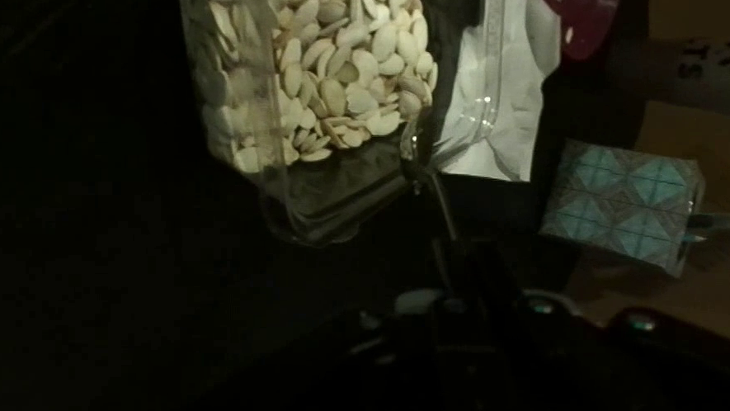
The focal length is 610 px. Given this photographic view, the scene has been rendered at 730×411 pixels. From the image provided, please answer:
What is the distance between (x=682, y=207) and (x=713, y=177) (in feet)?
1.062

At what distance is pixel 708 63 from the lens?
64.8 centimetres

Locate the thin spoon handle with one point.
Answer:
(445,205)

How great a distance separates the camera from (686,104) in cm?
67.8

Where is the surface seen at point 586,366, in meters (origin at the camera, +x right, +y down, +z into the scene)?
(0.036, 0.026, 0.100)

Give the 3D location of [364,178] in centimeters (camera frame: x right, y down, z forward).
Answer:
(-0.1, -1.4, 31.1)

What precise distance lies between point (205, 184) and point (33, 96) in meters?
0.089

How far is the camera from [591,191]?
0.630 m

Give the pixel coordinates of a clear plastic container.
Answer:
[329, 205]

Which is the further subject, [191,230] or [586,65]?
[586,65]

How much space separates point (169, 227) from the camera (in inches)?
11.04

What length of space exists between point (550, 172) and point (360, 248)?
32.2cm

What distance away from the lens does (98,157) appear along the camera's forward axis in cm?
24.5

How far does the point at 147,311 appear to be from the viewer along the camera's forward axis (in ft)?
0.921

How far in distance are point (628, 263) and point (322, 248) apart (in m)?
0.406

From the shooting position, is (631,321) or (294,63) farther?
(294,63)

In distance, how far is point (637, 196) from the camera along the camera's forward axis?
606 millimetres

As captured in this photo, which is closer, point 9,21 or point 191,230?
point 9,21

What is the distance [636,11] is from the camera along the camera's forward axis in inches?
29.49
